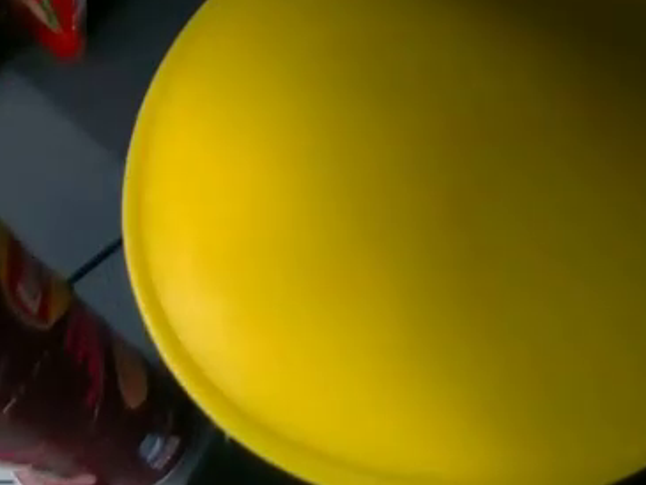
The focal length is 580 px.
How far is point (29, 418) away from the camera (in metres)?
0.195

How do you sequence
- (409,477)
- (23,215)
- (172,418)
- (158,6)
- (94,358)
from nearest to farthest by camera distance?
(409,477) → (94,358) → (172,418) → (23,215) → (158,6)

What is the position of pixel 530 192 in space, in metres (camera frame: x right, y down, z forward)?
(0.023, -0.006, 0.063)

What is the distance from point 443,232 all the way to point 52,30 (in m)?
0.479

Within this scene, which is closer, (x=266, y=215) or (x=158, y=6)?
(x=266, y=215)

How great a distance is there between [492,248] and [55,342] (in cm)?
17.1

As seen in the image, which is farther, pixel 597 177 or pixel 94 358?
pixel 94 358

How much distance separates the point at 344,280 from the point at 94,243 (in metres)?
0.352

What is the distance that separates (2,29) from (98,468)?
369mm

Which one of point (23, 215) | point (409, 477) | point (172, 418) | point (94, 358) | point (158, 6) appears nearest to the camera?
point (409, 477)

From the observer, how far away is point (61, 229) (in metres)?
0.392

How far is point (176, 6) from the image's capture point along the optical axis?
49.0 cm

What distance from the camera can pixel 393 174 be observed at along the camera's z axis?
0.066 metres

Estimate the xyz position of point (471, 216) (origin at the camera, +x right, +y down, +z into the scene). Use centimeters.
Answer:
(1.7, -0.3, 6.3)

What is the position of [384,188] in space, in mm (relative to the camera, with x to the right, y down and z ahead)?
(7, -6, 65)

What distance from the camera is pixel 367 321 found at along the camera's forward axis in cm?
6.2

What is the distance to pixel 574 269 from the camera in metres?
0.060

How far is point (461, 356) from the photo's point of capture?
0.059 metres

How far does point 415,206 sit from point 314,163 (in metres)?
0.013

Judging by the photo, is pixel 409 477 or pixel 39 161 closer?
pixel 409 477

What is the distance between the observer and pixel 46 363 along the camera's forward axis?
192 mm

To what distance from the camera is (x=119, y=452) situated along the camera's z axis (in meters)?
0.254
